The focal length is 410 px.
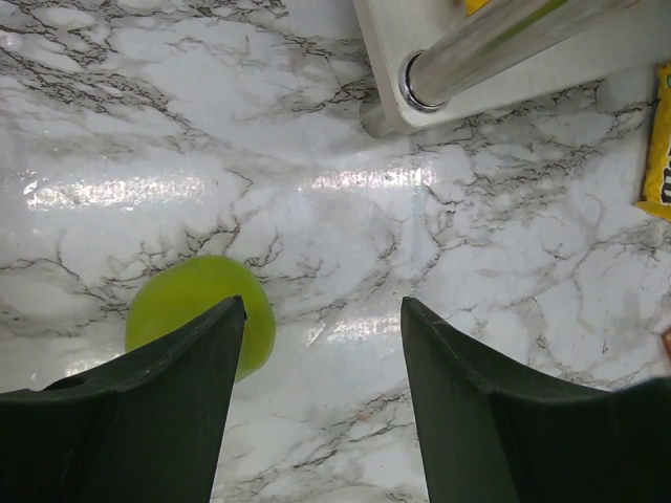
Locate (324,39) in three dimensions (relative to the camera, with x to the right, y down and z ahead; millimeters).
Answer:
(-9, -134, 251)

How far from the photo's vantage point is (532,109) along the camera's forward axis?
0.995 ft

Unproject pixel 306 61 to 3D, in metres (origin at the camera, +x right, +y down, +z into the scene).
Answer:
(-0.019, -0.119, 0.249)

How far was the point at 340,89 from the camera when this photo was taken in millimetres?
257

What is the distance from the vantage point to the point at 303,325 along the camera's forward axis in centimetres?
26.1

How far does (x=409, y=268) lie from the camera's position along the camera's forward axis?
28.1 cm

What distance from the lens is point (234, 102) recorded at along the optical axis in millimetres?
238

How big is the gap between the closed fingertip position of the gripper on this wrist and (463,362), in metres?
0.070

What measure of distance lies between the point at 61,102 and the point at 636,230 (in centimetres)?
42.4

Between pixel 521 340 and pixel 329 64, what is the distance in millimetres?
243

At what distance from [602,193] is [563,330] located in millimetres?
116

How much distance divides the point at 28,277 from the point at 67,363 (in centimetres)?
5.0

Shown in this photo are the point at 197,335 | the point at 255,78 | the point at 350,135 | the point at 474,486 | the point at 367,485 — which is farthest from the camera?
the point at 367,485

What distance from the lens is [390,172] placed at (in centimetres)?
27.1

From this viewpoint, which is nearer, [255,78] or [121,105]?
[121,105]

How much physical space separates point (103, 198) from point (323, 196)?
12.4cm

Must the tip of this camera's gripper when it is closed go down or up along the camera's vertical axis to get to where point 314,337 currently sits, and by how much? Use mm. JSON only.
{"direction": "down", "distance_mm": 33}

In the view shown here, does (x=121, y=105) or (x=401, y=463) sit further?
(x=401, y=463)

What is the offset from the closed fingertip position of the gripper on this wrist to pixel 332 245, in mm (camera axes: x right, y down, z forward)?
(3, -26, 114)

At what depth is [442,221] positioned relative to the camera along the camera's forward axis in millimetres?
286

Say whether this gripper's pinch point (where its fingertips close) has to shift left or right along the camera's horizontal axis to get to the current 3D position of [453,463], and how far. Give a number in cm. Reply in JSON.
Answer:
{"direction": "right", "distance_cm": 3.0}

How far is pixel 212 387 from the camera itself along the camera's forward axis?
11.4 cm

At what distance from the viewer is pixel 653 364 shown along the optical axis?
1.191 feet

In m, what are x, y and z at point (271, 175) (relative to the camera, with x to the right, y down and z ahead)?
(-0.041, -0.049, 0.247)

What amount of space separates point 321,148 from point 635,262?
0.950ft

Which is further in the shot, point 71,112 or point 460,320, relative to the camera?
point 460,320

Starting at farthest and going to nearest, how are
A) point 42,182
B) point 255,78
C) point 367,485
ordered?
1. point 367,485
2. point 255,78
3. point 42,182
